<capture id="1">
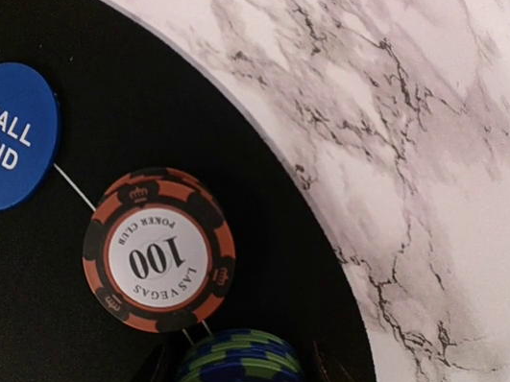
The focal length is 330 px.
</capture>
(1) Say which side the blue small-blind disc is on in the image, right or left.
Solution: left
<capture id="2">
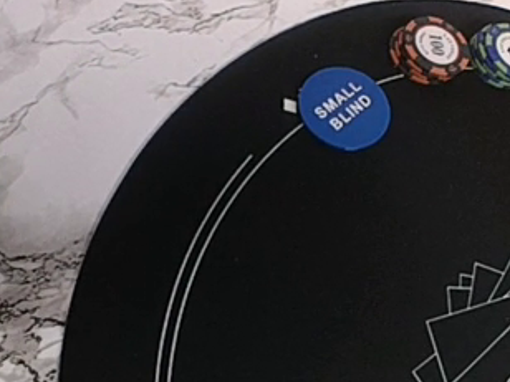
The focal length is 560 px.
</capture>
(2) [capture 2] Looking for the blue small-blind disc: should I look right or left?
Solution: right
